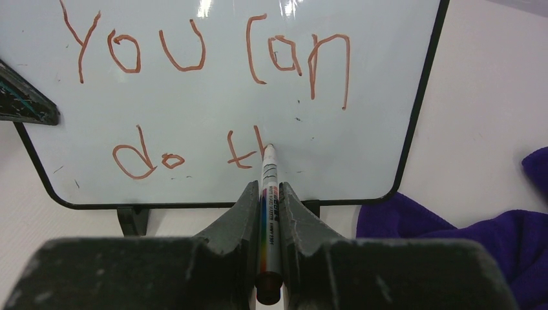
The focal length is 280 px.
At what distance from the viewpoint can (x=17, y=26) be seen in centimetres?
17.1

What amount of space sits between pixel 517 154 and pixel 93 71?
1.380 feet

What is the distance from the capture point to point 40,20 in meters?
0.168

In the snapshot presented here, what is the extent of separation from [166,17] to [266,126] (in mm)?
94

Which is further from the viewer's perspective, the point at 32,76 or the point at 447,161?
the point at 447,161

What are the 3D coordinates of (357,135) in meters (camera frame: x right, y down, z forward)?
(0.063, -0.016, 0.209)

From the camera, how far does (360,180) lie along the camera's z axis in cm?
23.0

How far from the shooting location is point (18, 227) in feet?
0.822

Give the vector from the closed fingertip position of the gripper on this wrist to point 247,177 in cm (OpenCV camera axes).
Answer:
(-1.8, 0.0, 7.8)

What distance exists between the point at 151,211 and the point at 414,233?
0.803ft

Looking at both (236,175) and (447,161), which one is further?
(447,161)

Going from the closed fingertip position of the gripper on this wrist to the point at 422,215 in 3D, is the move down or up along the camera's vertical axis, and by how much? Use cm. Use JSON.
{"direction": "down", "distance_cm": 3.9}

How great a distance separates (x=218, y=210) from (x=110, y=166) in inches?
3.94

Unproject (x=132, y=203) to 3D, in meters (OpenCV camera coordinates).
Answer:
(-0.121, 0.041, 0.240)

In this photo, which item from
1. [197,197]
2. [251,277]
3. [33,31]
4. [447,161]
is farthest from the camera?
[447,161]

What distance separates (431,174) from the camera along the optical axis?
11.67 inches

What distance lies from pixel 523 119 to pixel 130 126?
0.431 metres

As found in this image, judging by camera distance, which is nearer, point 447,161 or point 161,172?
point 161,172

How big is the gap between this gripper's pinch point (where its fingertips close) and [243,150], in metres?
0.071

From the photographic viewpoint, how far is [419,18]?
0.170m

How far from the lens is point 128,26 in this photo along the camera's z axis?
0.167m

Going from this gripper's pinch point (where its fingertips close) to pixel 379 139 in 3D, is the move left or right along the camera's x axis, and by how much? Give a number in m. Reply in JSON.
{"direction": "right", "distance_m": 0.082}

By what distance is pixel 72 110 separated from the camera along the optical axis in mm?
197

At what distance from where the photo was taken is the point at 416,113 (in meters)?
0.203

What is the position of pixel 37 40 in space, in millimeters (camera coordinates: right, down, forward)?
(-147, -73, 174)

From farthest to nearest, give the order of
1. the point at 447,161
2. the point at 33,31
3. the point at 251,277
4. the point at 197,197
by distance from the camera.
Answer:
the point at 447,161 → the point at 197,197 → the point at 33,31 → the point at 251,277

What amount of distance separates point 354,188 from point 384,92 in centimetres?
8.2
